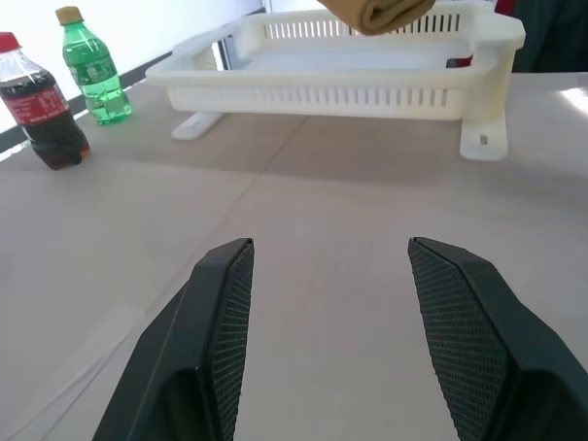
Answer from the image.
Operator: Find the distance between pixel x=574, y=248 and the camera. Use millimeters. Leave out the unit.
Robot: 257
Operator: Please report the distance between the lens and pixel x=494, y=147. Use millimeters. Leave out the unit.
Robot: 367
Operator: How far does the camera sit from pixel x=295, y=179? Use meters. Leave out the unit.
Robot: 0.379
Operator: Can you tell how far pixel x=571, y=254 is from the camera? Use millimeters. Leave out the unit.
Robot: 254
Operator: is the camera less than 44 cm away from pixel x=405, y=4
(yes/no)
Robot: yes
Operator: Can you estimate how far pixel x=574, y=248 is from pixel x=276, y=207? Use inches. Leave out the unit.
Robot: 8.9
